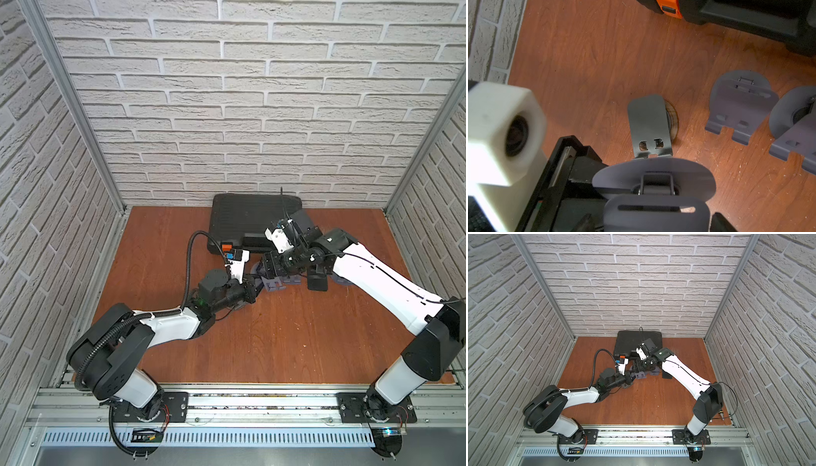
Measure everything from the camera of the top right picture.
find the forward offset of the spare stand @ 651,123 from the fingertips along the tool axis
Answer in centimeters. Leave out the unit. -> 19.3
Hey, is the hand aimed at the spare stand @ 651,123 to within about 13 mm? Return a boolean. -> False
